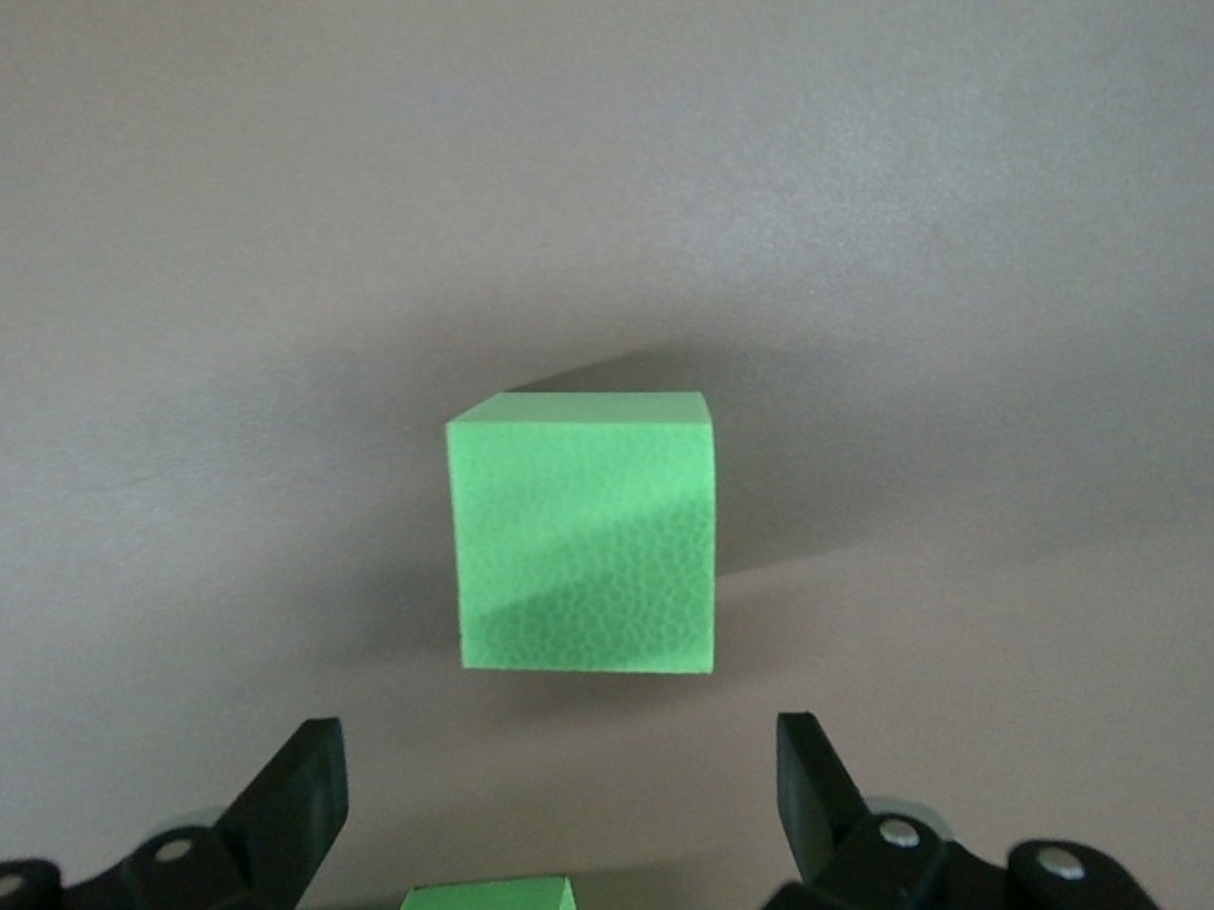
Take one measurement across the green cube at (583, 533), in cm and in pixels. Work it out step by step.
True size ≈ 6.0 cm
Endpoints: (454, 533), (716, 533)
Apparent size = 716 - 454 = 262 px
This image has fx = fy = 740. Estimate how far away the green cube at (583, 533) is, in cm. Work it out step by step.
Distance = focal length × true size / apparent size = 740 × 6.0 / 262 = 16.9 cm
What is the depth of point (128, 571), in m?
0.244
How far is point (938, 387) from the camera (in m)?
0.211
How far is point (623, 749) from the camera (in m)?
0.244
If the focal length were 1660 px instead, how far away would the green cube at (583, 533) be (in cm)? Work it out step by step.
Distance = focal length × true size / apparent size = 1660 × 6.0 / 262 = 38.0 cm
